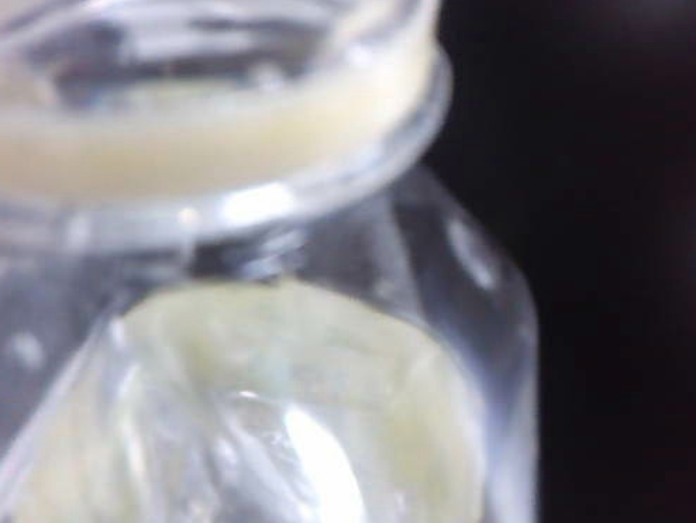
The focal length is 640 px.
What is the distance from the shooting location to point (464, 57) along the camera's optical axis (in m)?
0.191

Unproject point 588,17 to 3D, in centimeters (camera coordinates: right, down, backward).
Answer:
(6.6, -6.7, -17.7)

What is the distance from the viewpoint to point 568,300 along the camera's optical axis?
0.189 metres

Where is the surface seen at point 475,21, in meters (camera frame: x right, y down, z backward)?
(0.037, -0.070, -0.188)

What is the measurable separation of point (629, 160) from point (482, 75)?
0.156ft

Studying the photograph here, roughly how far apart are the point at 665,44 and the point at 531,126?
1.54 inches

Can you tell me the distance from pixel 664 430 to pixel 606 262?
0.163 ft

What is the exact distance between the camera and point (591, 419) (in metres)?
0.191

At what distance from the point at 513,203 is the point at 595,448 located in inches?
2.98

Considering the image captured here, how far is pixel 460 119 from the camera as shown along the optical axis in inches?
7.63

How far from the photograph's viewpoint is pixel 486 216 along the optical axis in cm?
19.4

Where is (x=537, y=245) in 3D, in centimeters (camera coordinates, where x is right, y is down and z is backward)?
(5.6, -0.5, -19.0)

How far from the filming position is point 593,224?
0.183m

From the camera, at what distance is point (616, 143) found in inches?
7.02

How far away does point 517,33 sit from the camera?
18.4 centimetres

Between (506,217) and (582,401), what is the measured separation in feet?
0.190

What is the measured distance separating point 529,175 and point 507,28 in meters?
0.043

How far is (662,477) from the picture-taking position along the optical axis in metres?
0.186
